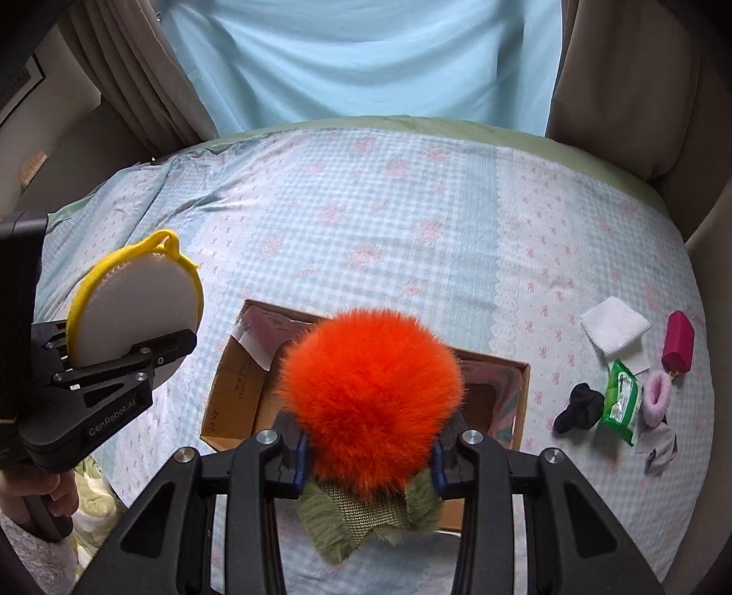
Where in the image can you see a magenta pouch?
(680, 341)

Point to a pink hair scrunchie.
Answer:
(657,398)

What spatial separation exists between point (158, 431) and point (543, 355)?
0.612 meters

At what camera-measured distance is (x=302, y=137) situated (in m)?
0.584

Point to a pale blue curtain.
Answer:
(366,60)

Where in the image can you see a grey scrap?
[659, 446]

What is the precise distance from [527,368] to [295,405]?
0.733ft

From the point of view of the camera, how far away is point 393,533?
8.1 centimetres

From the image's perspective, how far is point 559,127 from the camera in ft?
1.503

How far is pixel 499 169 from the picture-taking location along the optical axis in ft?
1.454

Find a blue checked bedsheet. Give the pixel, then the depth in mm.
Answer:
(389, 220), 434 mm

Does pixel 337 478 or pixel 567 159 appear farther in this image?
pixel 567 159

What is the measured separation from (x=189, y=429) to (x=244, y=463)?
1.318 feet

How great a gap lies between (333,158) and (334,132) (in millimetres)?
112

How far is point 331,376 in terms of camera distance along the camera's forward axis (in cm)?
8.6

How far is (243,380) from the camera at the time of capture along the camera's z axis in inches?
12.39

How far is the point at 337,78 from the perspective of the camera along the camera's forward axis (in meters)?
0.662

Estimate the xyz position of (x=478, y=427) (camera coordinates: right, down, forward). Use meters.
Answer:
(0.131, 0.135, 0.289)

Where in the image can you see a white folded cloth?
(616, 327)

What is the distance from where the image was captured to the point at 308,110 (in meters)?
0.797

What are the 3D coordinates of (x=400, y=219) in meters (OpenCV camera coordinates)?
(0.056, -0.148, 0.431)

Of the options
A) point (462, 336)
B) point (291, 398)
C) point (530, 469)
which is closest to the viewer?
point (530, 469)

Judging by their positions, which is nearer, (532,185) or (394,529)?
(394,529)
